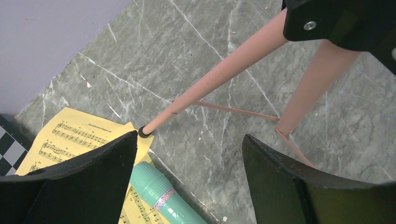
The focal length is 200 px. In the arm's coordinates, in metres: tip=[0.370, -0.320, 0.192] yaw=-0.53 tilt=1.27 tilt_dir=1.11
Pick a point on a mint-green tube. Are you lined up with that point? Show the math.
Mint-green tube: at (163, 196)
Going straight down, the gripper lands at: (218, 165)
Offset right in the picture ≈ -0.072 m
Offset up in the picture ≈ -0.043 m
Picture right, in the arm's axes = (cos(yaw), sin(yaw)) = (cos(-0.53), sin(-0.53)) = (0.863, -0.506)
Picture up, in the arm's axes = (-sin(yaw), cos(yaw)) = (0.506, 0.863)
Move = offset right × picture right + offset up × picture up = -0.072 × (0.863, -0.506) + (-0.043) × (0.506, 0.863) = (-0.084, -0.001) m
Target = tip + move = (0.370, -0.320) + (-0.084, -0.001) = (0.286, -0.321) m
Distance to move = √((-0.084)² + (-0.001)²) = 0.084 m
Lined up (within 0.02 m)? 0.084 ≥ 0.02, so no
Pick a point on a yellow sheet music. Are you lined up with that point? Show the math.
Yellow sheet music: at (75, 133)
Going straight down, the gripper lands at: (218, 165)
Offset right in the picture ≈ -0.254 m
Offset up in the picture ≈ 0.058 m
Picture right, in the arm's axes = (cos(yaw), sin(yaw)) = (cos(-0.53), sin(-0.53)) = (0.863, -0.506)
Picture up, in the arm's axes = (-sin(yaw), cos(yaw)) = (0.506, 0.863)
Move = offset right × picture right + offset up × picture up = -0.254 × (0.863, -0.506) + 0.058 × (0.506, 0.863) = (-0.190, 0.179) m
Target = tip + move = (0.370, -0.320) + (-0.190, 0.179) = (0.180, -0.141) m
Distance to move = √((-0.190)² + 0.179²) = 0.261 m
Lined up (within 0.02 m)? 0.261 ≥ 0.02, so no
